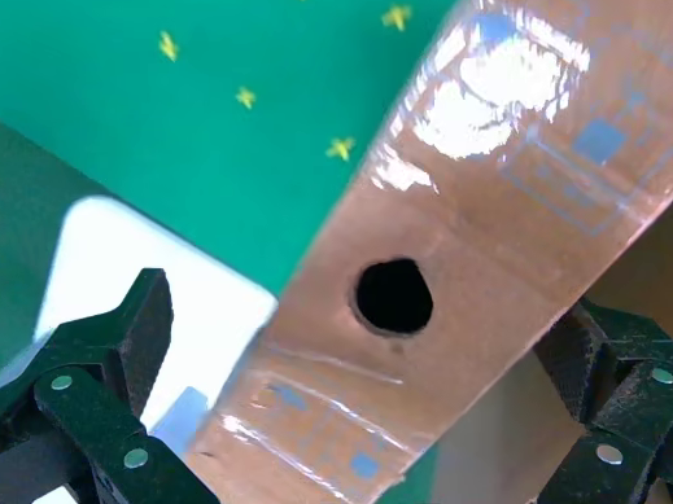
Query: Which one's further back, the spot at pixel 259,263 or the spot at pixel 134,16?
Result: spot at pixel 259,263
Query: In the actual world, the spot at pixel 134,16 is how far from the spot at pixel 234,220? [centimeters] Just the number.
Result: 15.0
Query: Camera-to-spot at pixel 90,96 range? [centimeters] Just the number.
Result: 39.5
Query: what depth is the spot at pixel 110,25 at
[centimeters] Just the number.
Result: 36.7
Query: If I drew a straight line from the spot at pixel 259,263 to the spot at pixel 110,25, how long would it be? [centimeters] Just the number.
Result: 19.1
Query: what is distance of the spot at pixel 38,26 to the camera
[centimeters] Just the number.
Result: 38.2
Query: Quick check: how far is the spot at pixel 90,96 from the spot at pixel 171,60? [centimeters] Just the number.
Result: 7.4
